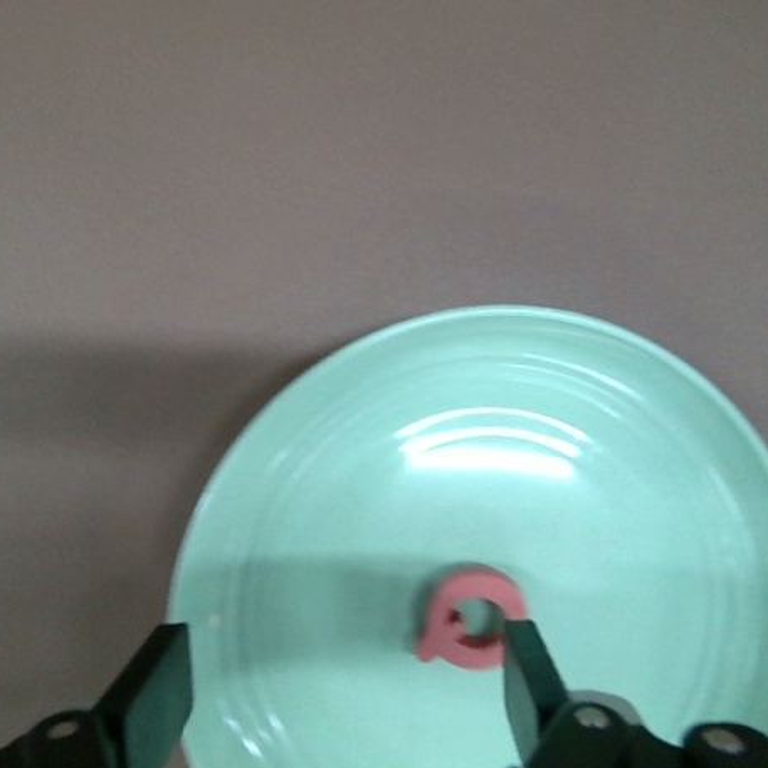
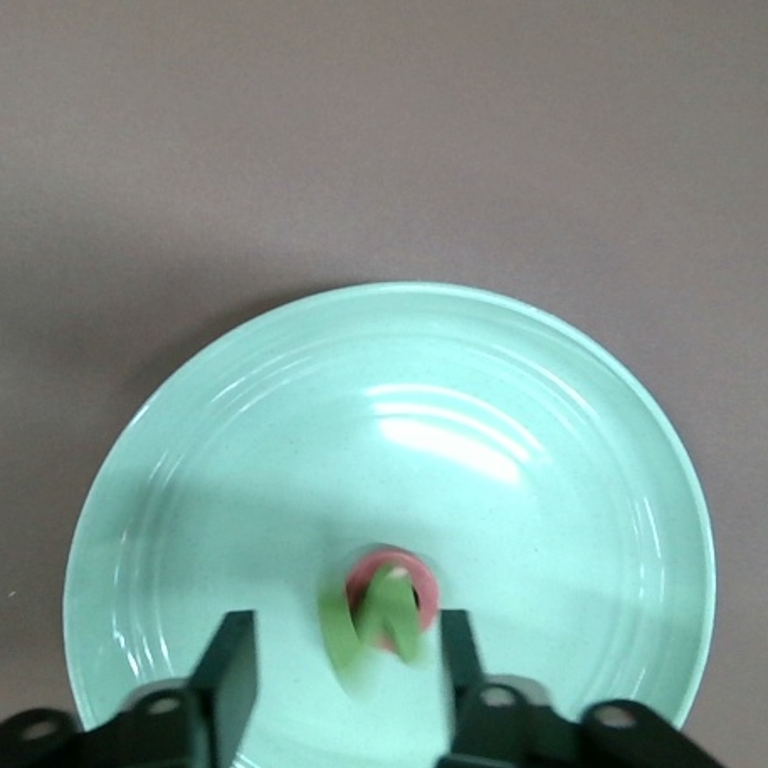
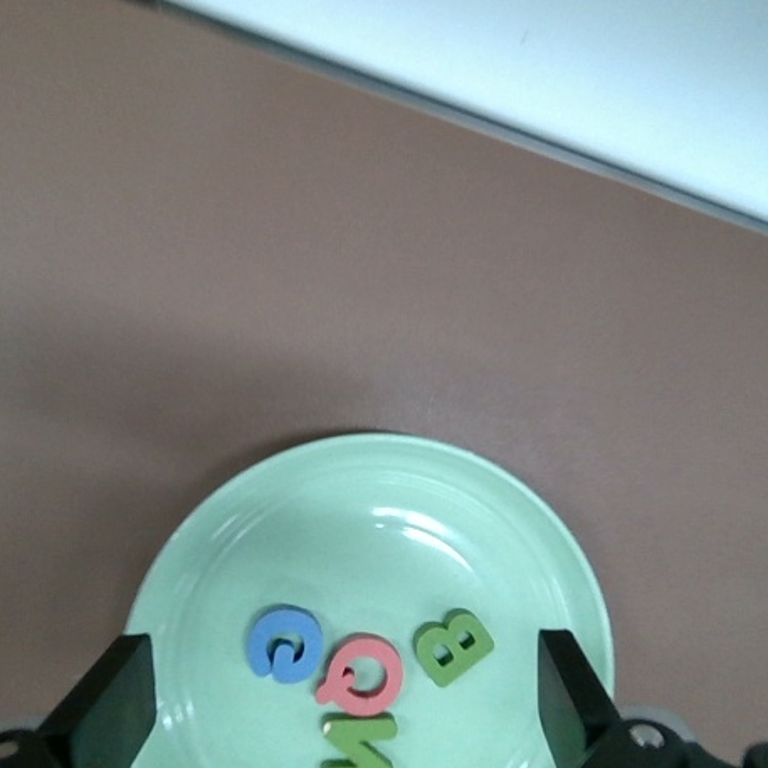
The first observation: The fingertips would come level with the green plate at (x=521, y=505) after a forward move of 51 mm.
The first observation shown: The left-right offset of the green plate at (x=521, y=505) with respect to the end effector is 55 mm right.
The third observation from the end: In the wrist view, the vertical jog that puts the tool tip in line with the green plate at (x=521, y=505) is 22 mm up.
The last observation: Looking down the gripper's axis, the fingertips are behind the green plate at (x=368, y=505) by 109 mm.
